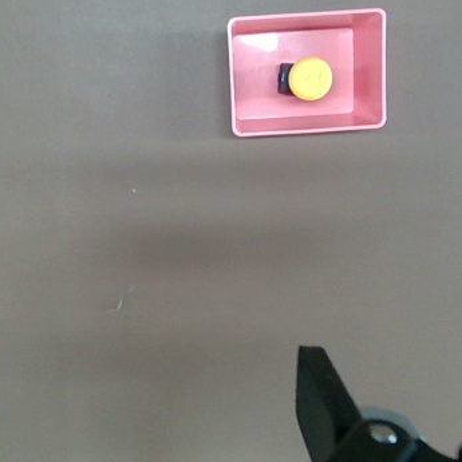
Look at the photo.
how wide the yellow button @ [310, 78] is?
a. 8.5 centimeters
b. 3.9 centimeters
b
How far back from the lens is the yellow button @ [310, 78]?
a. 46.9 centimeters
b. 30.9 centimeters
a
